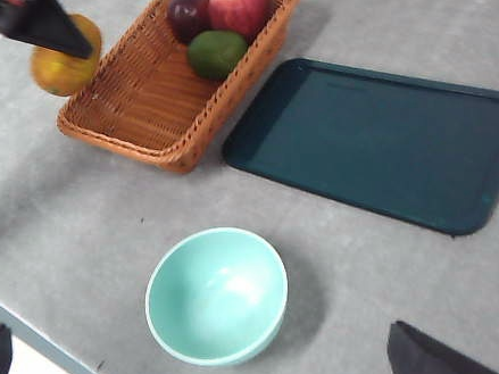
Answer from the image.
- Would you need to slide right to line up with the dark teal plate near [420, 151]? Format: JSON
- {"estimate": true}
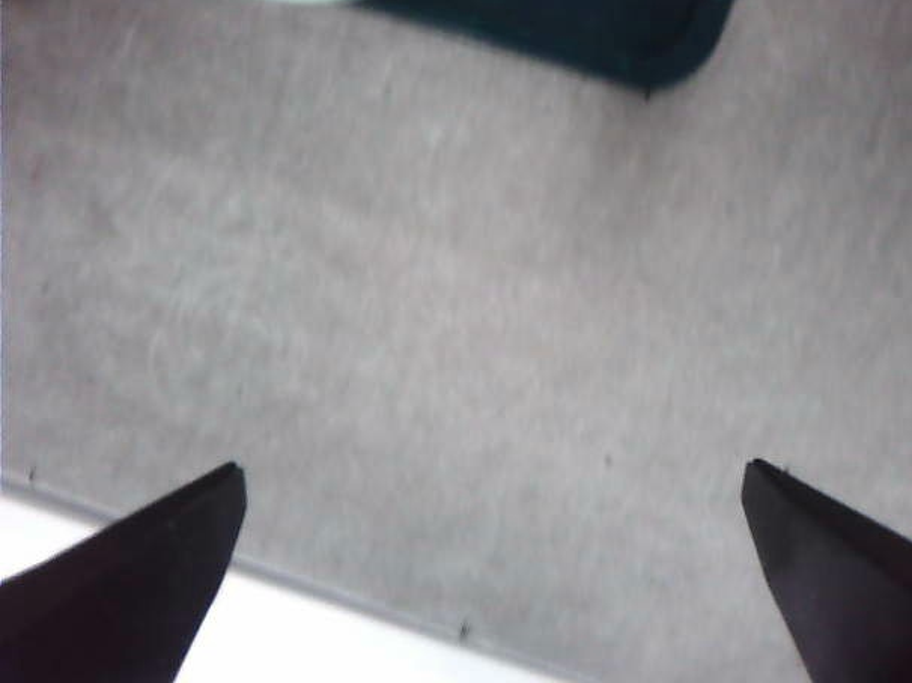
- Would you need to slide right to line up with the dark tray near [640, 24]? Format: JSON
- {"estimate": true}
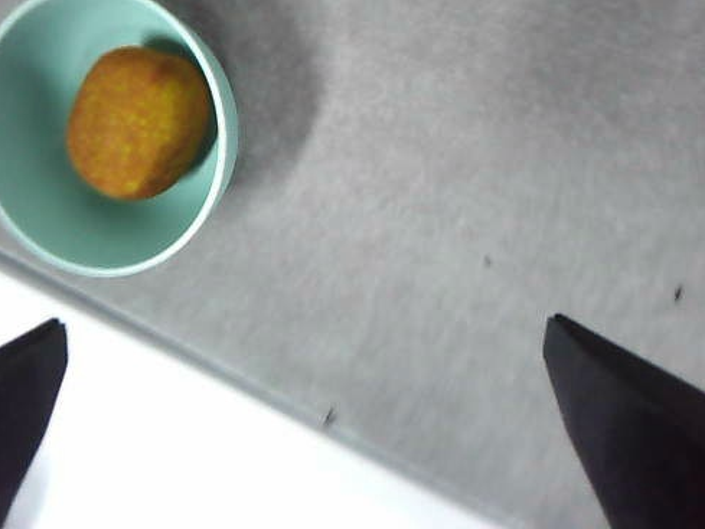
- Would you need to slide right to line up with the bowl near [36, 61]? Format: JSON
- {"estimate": false}
